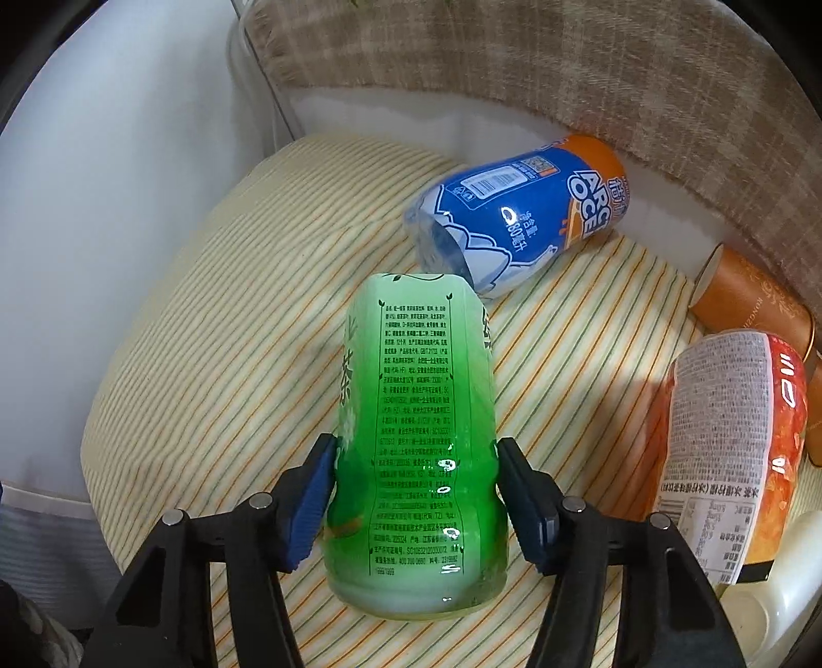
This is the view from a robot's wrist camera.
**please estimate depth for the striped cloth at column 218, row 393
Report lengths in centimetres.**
16.7 centimetres.

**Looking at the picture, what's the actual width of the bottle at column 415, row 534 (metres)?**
0.049 metres.

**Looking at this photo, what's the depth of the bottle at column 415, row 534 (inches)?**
3.0 inches.

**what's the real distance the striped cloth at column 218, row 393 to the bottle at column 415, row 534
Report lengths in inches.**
6.0 inches.

